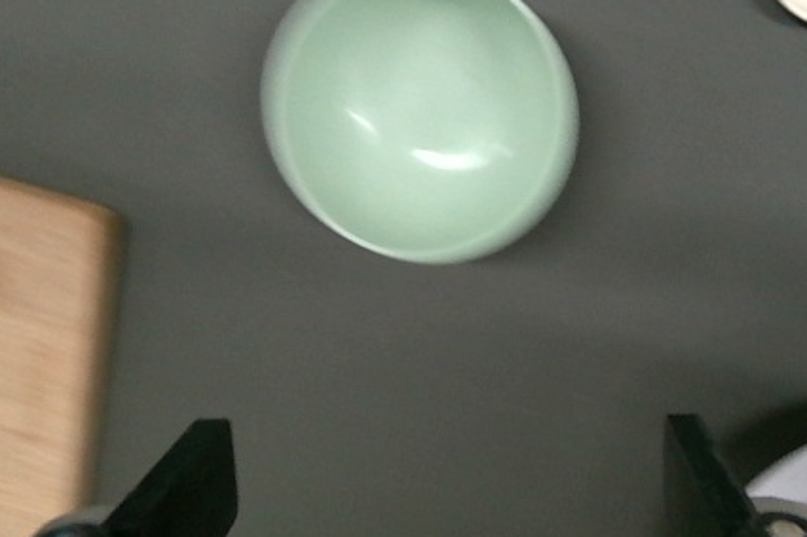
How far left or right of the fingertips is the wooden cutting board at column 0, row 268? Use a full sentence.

Centering the tool tip on the wooden cutting board calls for a sideways translation of 27 centimetres left.

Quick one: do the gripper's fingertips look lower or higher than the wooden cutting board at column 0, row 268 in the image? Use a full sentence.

In the image, the gripper's fingertips appear lower than the wooden cutting board at column 0, row 268.

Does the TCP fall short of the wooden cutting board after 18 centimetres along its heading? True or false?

True

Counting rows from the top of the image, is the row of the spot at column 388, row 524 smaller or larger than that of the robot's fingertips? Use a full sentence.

The row number is larger for the spot at column 388, row 524.

